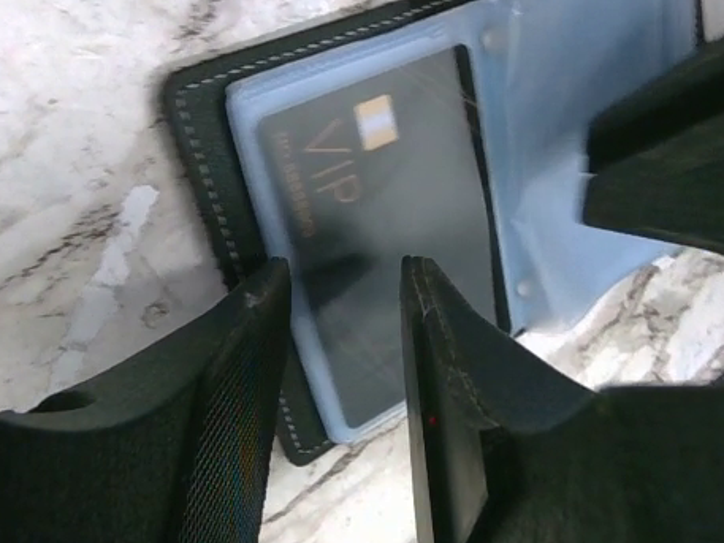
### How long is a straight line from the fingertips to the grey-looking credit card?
25 millimeters.

